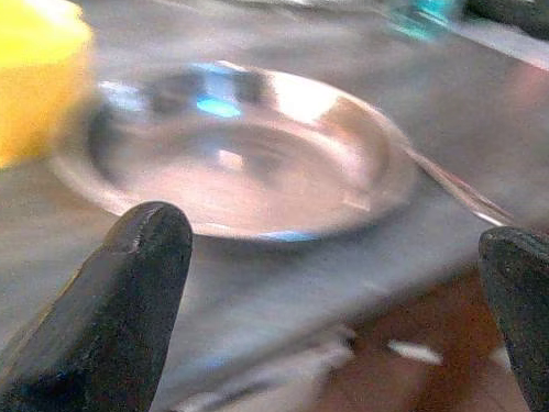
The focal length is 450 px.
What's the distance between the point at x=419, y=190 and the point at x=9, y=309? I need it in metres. approximately 0.191 m
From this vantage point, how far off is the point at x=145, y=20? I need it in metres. approximately 0.419 m
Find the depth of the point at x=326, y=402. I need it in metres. approximately 0.885 m
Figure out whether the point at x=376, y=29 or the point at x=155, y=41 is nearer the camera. the point at x=155, y=41
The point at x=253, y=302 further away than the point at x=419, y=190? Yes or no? no
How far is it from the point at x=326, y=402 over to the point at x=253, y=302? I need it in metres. approximately 0.809 m
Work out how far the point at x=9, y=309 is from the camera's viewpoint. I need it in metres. approximately 0.155 m
